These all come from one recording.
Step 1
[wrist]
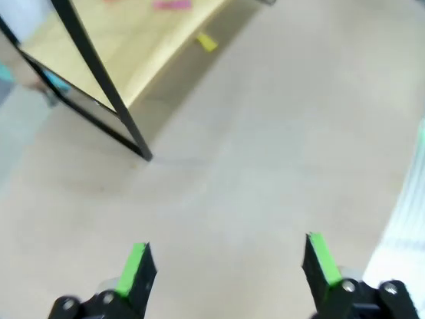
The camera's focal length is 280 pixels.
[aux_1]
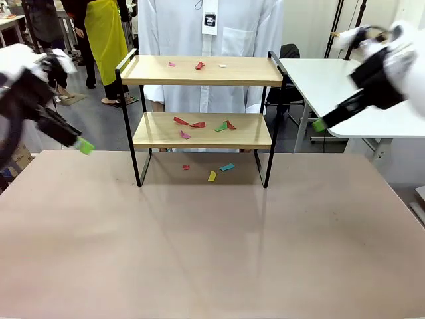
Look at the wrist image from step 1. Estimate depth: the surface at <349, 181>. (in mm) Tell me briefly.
Close to 422 millimetres.
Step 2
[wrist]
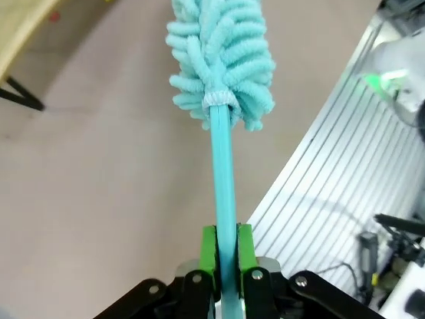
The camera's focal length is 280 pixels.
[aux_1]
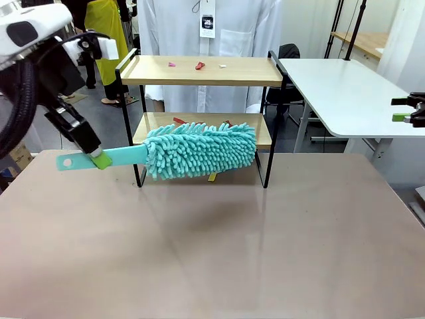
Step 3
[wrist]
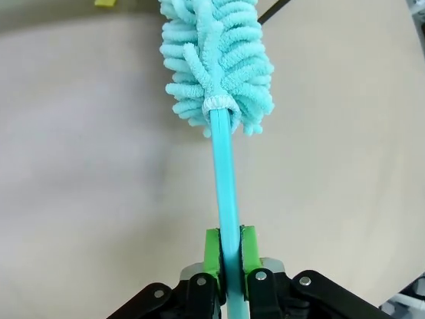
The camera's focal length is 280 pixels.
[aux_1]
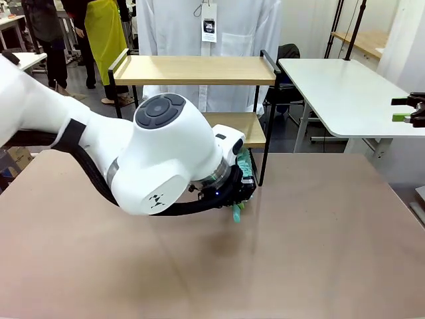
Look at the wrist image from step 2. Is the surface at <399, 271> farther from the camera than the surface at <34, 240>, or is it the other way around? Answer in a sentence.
The surface at <399, 271> is further.
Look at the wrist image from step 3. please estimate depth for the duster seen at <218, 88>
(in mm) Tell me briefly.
137 millimetres.
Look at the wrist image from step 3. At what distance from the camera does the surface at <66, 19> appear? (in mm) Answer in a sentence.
The surface at <66, 19> sits about 217 millimetres away.
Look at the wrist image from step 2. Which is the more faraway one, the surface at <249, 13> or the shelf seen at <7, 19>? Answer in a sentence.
That would be the shelf seen at <7, 19>.
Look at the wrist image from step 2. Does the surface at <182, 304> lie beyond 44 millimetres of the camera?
Yep
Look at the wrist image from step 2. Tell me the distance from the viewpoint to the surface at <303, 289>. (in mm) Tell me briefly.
93 millimetres, roughly.
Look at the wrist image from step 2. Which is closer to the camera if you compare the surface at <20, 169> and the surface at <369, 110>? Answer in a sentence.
The nearer one is the surface at <20, 169>.
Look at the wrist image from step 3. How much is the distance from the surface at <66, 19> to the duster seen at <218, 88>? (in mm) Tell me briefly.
Close to 191 millimetres.
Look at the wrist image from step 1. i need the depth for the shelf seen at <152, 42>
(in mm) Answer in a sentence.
I'd say 285 millimetres.
